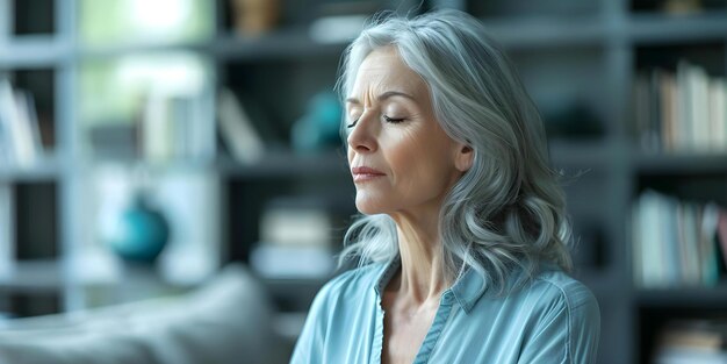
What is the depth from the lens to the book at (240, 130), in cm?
383.4
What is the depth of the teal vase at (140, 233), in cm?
373.6
